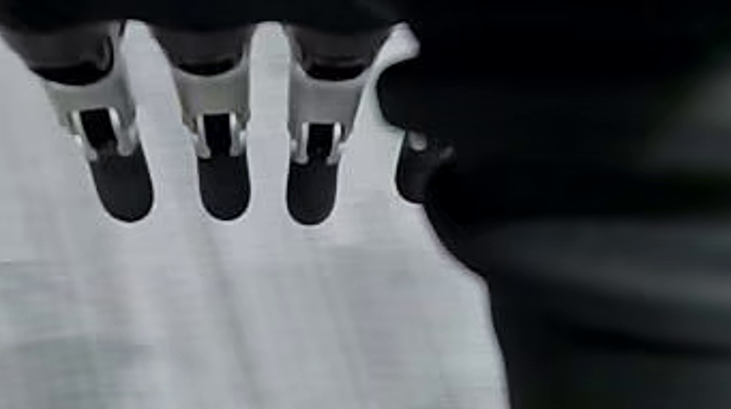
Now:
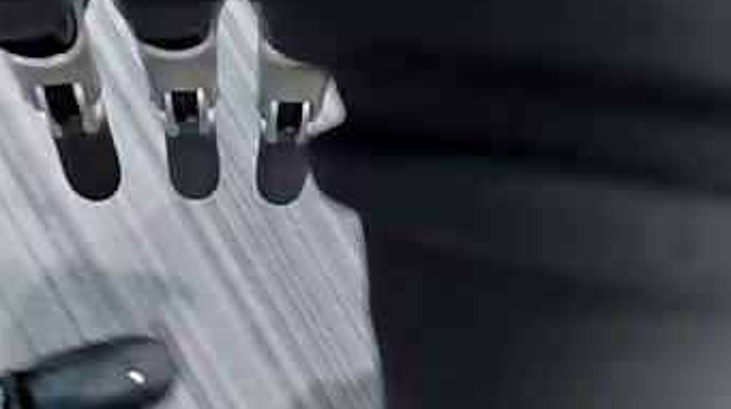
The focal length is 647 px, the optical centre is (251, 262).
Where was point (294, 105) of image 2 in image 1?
on the gripper
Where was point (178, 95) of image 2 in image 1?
on the gripper
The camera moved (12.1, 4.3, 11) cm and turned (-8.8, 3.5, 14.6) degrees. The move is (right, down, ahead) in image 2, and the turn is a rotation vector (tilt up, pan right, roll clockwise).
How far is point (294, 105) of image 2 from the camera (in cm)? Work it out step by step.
In image 1: it moves with the camera, so can't triangulate
Depth by eye: about 15.6 cm
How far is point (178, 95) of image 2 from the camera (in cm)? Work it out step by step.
In image 1: it moves with the camera, so can't triangulate
Depth by eye: about 16.2 cm
